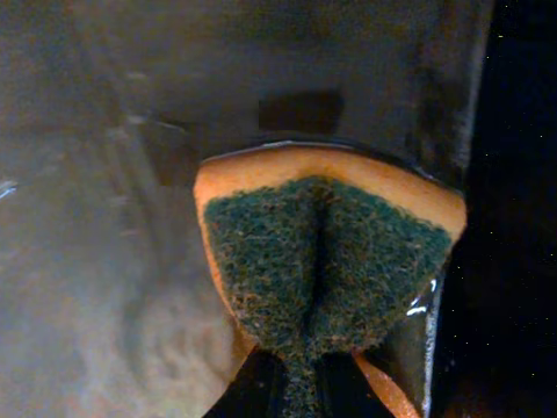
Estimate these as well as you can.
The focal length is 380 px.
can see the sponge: YES
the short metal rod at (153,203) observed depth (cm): not in view
